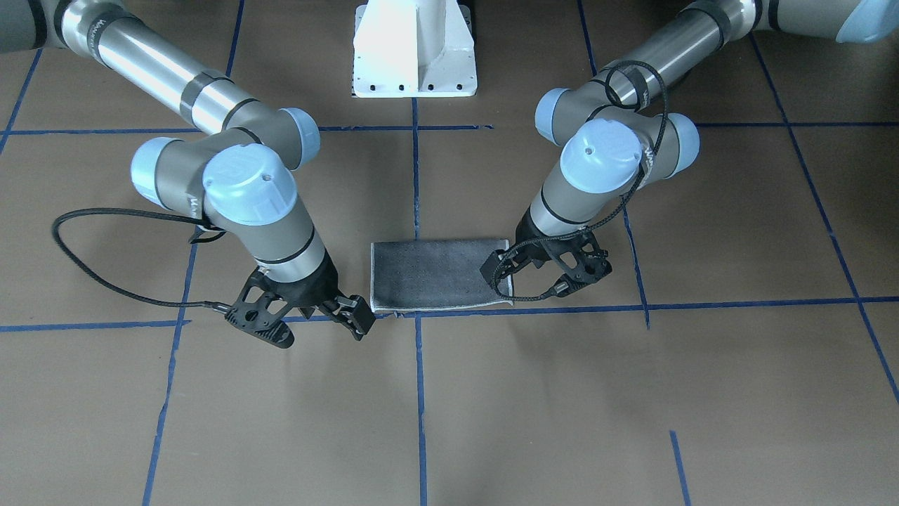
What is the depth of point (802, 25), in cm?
69.9
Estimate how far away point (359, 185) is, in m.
0.934
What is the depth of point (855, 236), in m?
0.938
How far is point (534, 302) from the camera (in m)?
0.849
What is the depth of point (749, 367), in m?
0.819
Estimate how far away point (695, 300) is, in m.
0.868
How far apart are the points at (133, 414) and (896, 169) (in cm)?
150.6
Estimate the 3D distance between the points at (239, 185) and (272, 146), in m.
0.160
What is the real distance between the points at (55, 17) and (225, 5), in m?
0.560
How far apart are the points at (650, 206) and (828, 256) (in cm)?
34.0
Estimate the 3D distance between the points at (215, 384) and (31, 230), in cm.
46.0
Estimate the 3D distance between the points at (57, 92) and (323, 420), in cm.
87.6
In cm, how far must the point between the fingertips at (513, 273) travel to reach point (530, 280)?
9.4
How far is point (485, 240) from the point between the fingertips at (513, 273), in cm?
11.3
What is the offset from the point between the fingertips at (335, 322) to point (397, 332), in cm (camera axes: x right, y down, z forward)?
8.1, 2.9, 10.0
